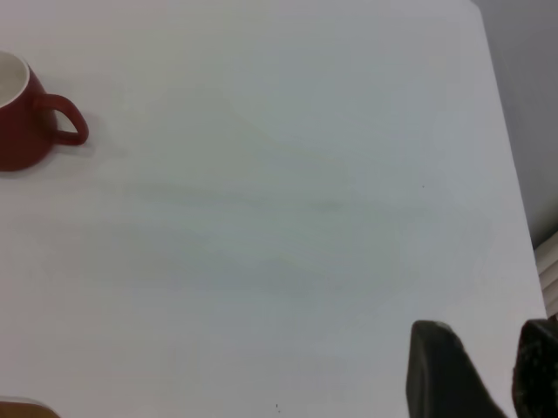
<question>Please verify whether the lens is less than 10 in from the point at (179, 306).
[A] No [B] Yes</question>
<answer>A</answer>
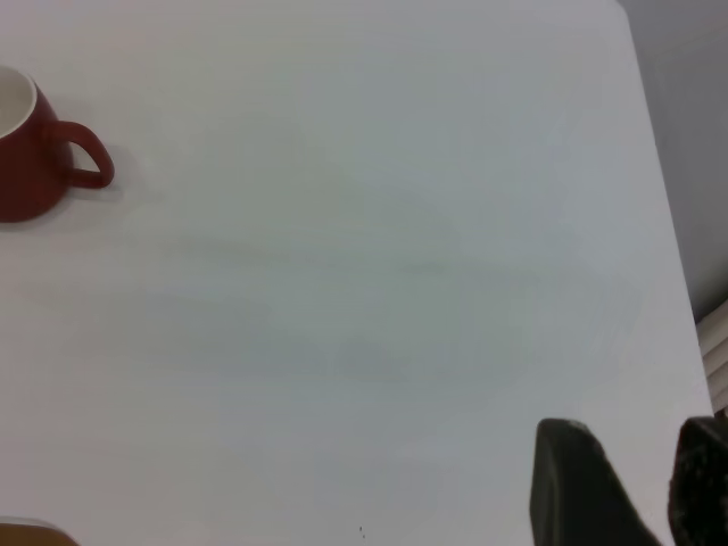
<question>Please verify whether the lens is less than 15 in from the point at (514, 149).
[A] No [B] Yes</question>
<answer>A</answer>
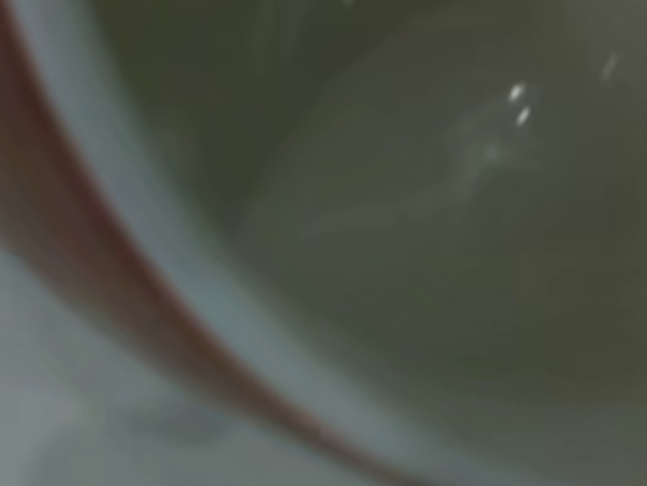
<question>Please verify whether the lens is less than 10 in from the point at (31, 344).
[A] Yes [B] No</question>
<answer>A</answer>
